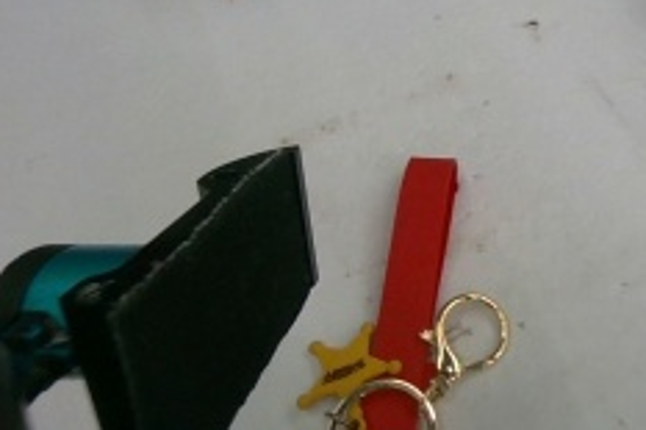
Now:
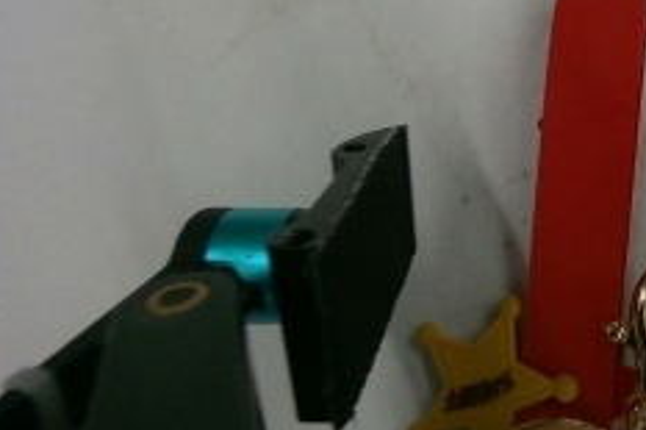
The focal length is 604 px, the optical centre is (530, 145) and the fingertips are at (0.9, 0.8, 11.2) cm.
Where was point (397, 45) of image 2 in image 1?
[318, 193]
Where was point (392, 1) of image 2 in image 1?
[317, 171]
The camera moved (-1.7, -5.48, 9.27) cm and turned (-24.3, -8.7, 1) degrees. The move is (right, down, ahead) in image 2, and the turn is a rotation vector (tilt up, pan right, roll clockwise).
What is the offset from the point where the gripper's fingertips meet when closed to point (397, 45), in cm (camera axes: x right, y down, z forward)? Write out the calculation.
Same point in image 1: (318, 193)
Lens distortion: small
Corrected for the turn = (318, 193) rotated by (24.3, 8.7, -1) degrees = (407, -66)
Disparity in y = -66 − 45 = -111 px
Pixels from centre = -66 − 145 = -211 px
Depth = (focal length × move down − pixels from centre × move ahead) ÷ disparity = (604 × (-5.48) − (-211) × 9.27) ÷ (-111) = (-3309.92 − (-1955.97)) ÷ (-111) = -1353.95 ÷ (-111) = 12.2 cm
Right of the camera = (x − centre x) × depth ÷ focal length = (397 − 530) × 12.2 ÷ 604 = -2.7 cm
Down from the camera = (y − centre y) × depth ÷ focal length = (45 − 145) × 12.2 ÷ 604 = -2.0 cm
Offset = (right, down, depth) − fingertips = (-2.7, -2.0, 12.2) − (0.9, 0.8, 11.2) = (-3.6, -2.8, 1.0) cm
Between the fingers? no
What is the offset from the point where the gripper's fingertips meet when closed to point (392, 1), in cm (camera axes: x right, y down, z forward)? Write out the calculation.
Same point in image 1: (317, 171)
Lens distortion: small
Corrected for the turn = (317, 171) rotated by (24.3, 8.7, -1) degrees = (403, -90)
Disparity in y = -90 − 1 = -91 px
Pixels from centre = -90 − 145 = -235 px
Depth = (focal length × move down − pixels from centre × move ahead) ÷ disparity = (604 × (-5.48) − (-235) × 9.27) ÷ (-91) = (-3309.92 − (-2178.45)) ÷ (-91) = -1131.47 ÷ (-91) = 12.4 cm
Right of the camera = (x − centre x) × depth ÷ focal length = (392 − 530) × 12.4 ÷ 604 = -2.8 cm
Down from the camera = (y − centre y) × depth ÷ focal length = (1 − 145) × 12.4 ÷ 604 = -3.0 cm
Offset = (right, down, depth) − fingertips = (-2.8, -3.0, 12.4) − (0.9, 0.8, 11.2) = (-3.7, -3.8, 1.2) cm
Between the fingers? no
